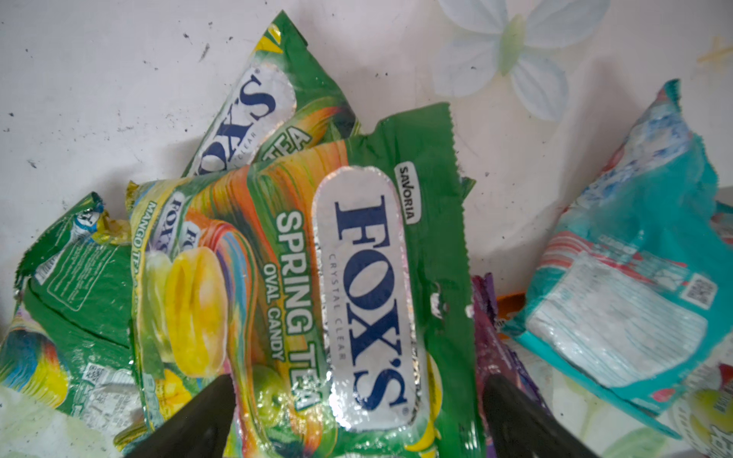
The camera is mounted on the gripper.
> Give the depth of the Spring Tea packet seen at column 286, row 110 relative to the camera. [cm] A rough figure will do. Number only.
13
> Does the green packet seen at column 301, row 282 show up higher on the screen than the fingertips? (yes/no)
Yes.
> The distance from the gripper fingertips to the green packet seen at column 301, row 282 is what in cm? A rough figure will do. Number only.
4
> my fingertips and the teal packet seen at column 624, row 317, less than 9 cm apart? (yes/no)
No.
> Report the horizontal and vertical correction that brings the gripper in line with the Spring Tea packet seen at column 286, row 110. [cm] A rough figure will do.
left: 4 and up: 8
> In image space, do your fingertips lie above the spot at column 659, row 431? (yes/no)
Yes.
